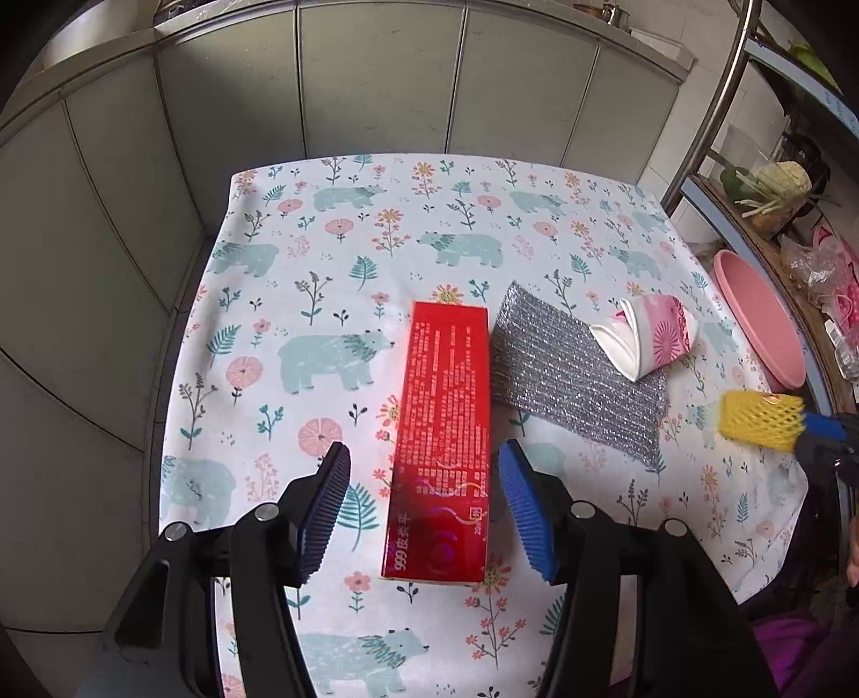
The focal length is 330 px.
I want to know how far the box is from the camera. (Unit: m) Roughly is fine.
0.14 m

What does the box measure across, in m? Roughly is fine.
0.04 m

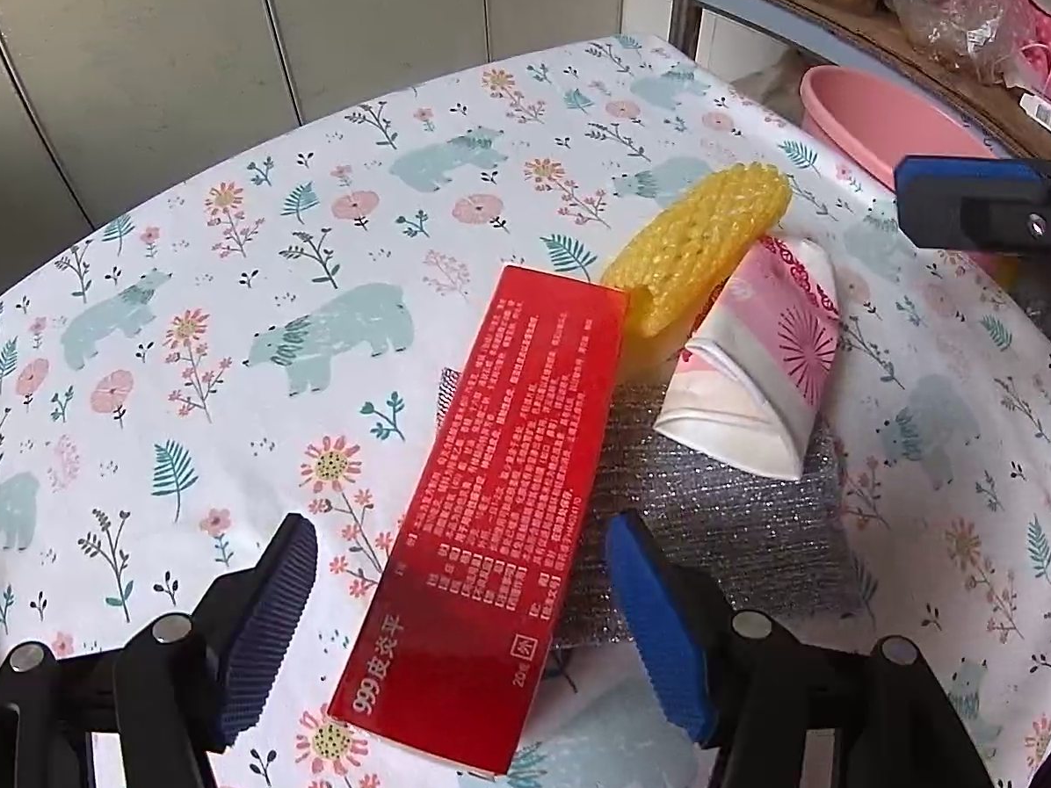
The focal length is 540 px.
I want to know how far the red box is from the camera. (Unit: m) Roughly is fine.
0.12 m

What does the red box measure across, in m? Roughly is fine.
0.04 m

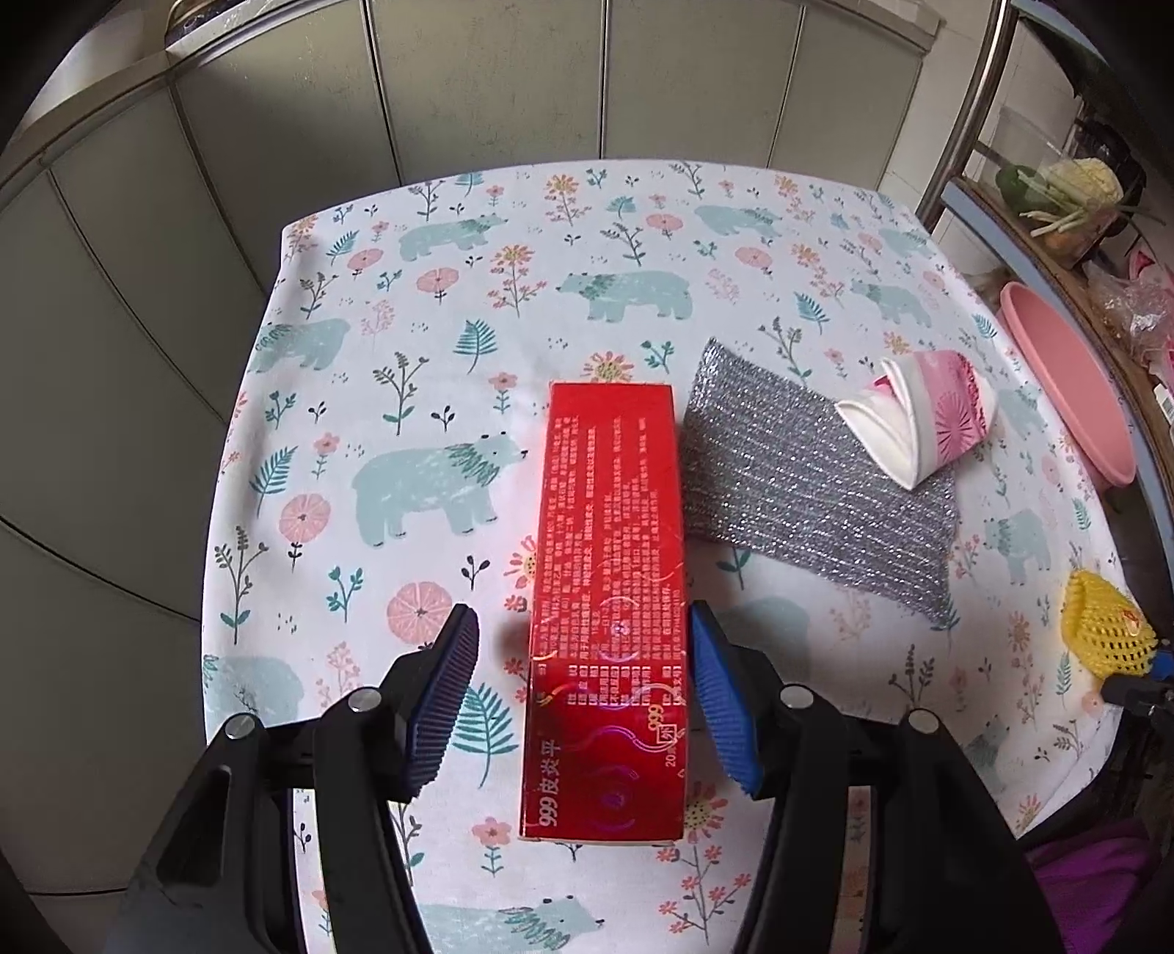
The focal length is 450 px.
I want to know how far the silver scouring cloth is from the camera. (Unit: m) Roughly is fine.
0.15 m

What does the red carton measure across, in m? Roughly is fine.
0.04 m

